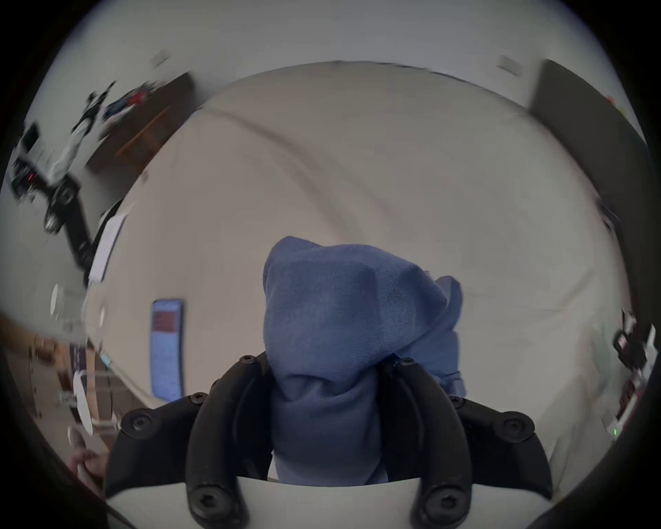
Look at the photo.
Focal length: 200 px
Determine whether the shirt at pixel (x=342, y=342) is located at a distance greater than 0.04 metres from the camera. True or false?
True.
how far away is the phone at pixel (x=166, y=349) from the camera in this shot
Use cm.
22.1 centimetres.
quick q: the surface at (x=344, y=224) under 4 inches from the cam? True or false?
False.
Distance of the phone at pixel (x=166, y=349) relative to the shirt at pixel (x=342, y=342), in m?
0.316 metres.
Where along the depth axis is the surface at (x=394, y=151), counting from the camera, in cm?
31.7 centimetres.
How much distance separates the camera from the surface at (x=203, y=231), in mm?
296 millimetres.
